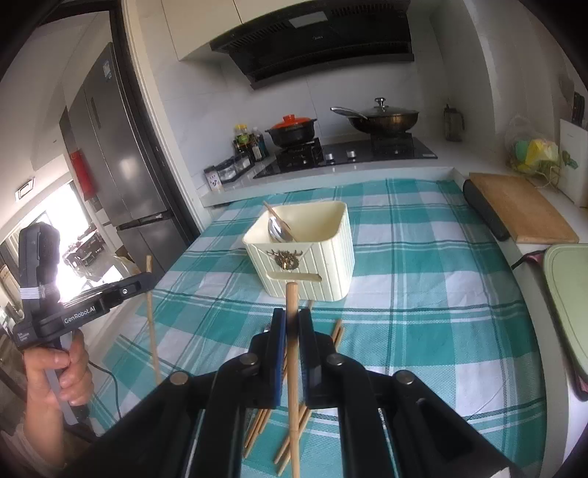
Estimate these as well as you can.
Prompt: From the viewpoint of this shot, is pixel (399,238) under 62 cm away?
Response: Yes

Prompt: Say how much deeper pixel (403,97) sits than pixel (251,421). Give it in cm. Leave out the unit.
Response: 61.9

Prompt: I'd like the distance from the camera to pixel (414,322). Give it in cm. Leave out the unit.
Response: 28.8

Prompt: What's the distance between pixel (251,421) and pixel (161,102) (cm)? Leave out the unit.
Response: 107.4

